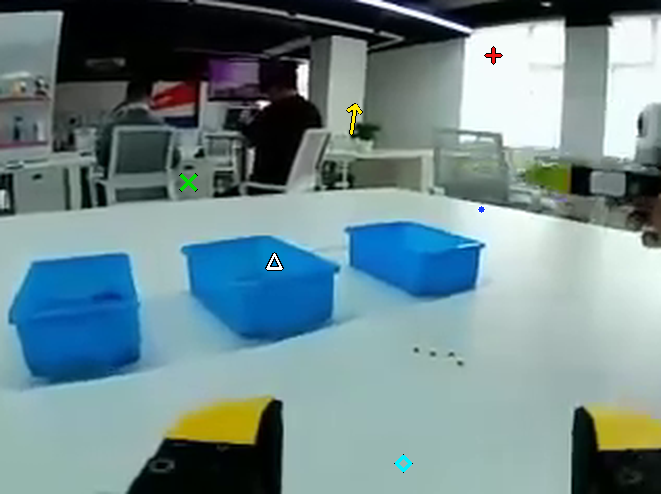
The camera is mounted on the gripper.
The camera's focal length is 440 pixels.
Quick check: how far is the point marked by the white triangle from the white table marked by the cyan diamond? 35 centimeters
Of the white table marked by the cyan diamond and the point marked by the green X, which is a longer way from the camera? The point marked by the green X
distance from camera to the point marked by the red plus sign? 417 centimeters
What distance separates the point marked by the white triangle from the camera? 54 centimeters
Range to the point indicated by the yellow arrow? 477 centimeters
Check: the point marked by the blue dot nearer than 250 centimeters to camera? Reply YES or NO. YES
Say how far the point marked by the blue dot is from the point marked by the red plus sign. 388 centimeters
